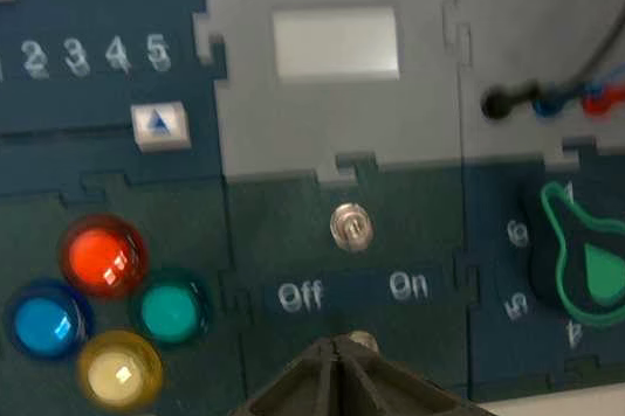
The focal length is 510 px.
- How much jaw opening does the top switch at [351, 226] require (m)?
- around 0.018 m
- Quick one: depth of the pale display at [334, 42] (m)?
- around 0.200 m
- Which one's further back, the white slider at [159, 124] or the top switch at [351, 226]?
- the top switch
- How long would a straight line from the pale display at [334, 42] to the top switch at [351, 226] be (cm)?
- around 7.3 cm
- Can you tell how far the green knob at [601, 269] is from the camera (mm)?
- around 206 mm
